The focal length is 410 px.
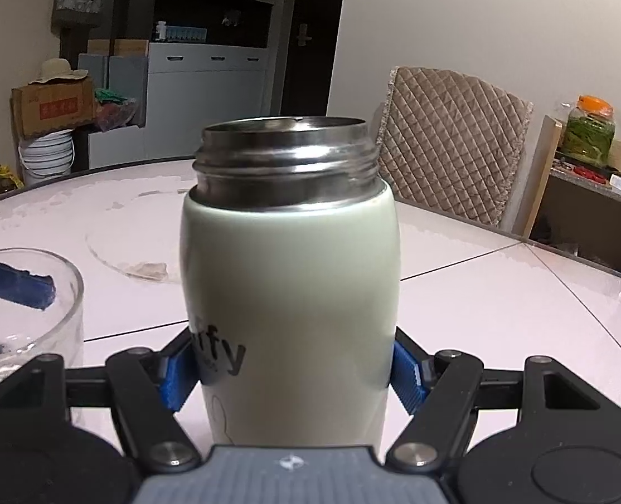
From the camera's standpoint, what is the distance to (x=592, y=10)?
0.864 meters

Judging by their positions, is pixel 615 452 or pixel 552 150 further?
pixel 552 150

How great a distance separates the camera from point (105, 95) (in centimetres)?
200.6

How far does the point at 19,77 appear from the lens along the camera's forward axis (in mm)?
1695

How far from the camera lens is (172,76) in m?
2.203

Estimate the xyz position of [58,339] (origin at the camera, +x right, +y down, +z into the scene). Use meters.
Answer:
(-0.096, 0.035, 0.136)

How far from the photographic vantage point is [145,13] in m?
1.948

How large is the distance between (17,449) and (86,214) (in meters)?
0.425

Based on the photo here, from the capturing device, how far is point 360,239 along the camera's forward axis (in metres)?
0.093

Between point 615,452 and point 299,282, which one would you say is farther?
point 299,282

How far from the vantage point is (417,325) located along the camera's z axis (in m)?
0.328

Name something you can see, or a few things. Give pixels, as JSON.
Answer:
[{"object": "glass plate", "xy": [136, 244]}]

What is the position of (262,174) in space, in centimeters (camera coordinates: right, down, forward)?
(-1.0, -1.6, 8.7)

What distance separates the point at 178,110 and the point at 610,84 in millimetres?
2236

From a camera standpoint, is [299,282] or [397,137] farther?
[397,137]

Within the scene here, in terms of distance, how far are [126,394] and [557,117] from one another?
131.4 centimetres

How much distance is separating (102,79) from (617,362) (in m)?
2.669

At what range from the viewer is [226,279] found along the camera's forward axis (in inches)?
3.65
